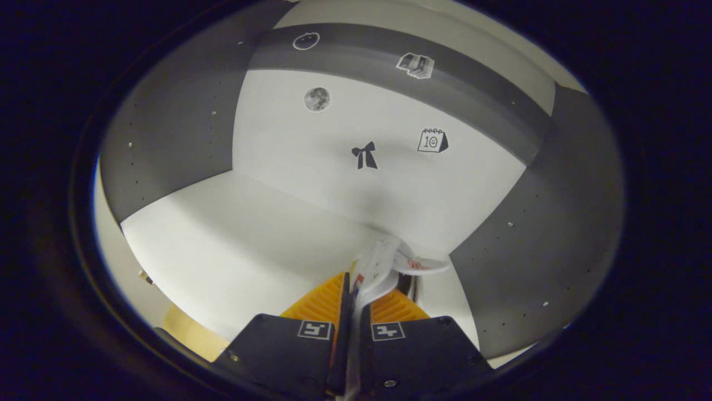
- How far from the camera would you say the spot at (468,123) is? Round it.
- About 7 inches
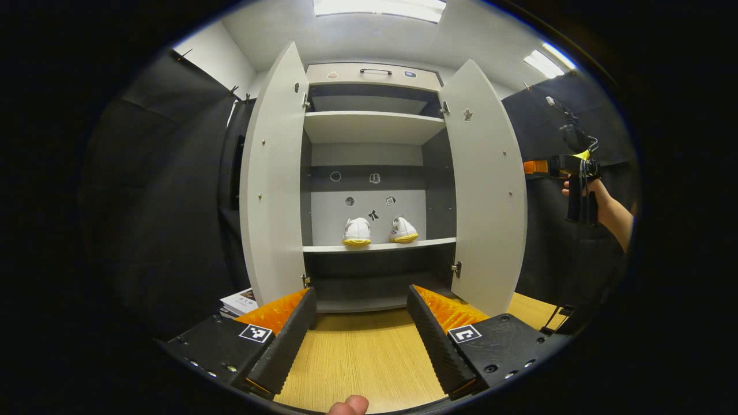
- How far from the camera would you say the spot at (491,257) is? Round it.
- About 14 inches
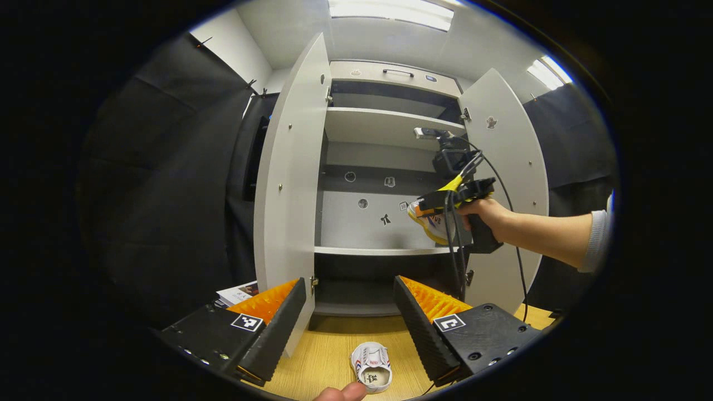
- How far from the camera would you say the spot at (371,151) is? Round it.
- About 28 inches
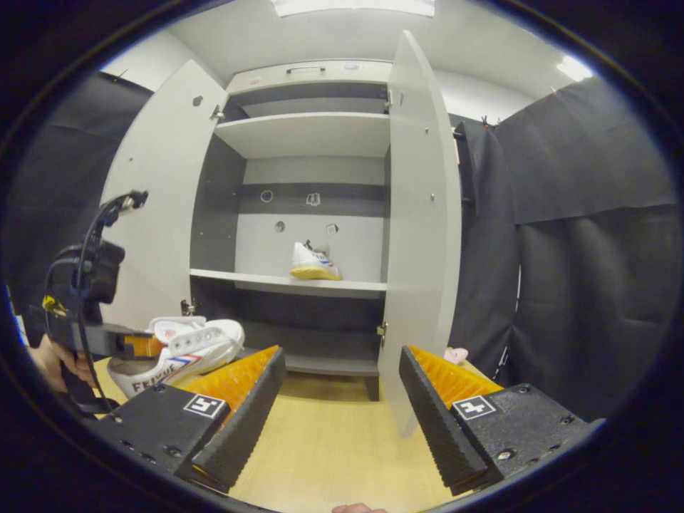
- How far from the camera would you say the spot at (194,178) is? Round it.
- About 17 inches
